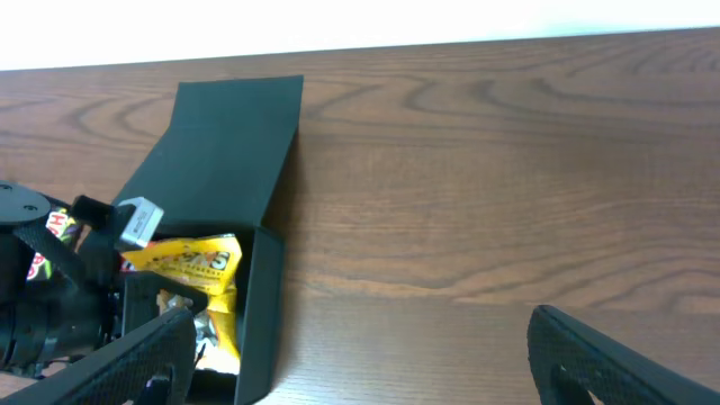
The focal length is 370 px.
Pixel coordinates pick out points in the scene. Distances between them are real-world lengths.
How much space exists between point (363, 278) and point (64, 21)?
58.3 cm

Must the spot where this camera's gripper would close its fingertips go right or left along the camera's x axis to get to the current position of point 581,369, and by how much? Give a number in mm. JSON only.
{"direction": "right", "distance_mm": 44}

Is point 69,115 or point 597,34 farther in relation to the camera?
point 69,115

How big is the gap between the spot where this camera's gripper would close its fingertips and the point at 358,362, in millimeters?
348

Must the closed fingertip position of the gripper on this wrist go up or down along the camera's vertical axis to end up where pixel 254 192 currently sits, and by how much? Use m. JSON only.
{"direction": "up", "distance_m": 0.044}

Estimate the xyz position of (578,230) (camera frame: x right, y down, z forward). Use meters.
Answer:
(0.253, 0.033, 0.412)

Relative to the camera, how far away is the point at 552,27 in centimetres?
48.7

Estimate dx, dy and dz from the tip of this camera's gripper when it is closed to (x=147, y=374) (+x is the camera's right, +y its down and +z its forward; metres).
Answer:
(-0.044, 0.002, -0.017)

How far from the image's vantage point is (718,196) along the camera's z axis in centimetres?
39.9

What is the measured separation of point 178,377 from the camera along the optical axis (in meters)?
0.089

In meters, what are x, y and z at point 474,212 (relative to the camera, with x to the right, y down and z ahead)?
(0.141, 0.014, 0.437)

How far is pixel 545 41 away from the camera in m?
0.488

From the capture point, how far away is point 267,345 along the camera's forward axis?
1.351 ft

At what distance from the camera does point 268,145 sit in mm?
483

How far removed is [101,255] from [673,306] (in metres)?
0.545

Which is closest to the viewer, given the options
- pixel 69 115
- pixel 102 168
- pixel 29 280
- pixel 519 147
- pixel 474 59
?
pixel 29 280

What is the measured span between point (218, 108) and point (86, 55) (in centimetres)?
27.9

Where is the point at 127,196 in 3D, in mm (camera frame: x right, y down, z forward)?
(-278, -5, 441)

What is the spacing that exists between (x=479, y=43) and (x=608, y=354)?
0.518 metres

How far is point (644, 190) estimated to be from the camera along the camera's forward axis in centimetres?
41.3

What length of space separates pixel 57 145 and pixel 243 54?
1.072 ft

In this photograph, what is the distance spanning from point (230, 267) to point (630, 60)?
1.803 feet

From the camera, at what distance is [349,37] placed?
53.0 cm

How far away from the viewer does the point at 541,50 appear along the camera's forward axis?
0.485 meters

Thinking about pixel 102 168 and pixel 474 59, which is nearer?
pixel 474 59

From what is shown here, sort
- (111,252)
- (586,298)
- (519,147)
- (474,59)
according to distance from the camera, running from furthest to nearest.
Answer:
(474,59)
(519,147)
(586,298)
(111,252)

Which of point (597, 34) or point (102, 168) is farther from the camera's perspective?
point (102, 168)
